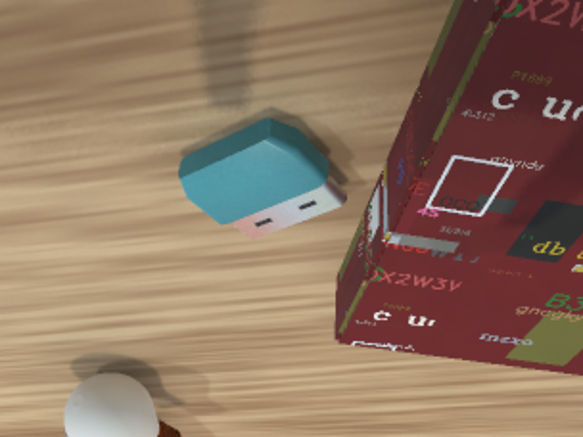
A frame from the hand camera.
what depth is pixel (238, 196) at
Around 17.5 cm
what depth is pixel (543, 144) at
Around 13.7 cm
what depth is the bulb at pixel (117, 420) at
Around 25.2 cm
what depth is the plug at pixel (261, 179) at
Around 17.0 cm
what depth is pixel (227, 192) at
Around 17.4 cm
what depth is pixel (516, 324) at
Around 18.8 cm
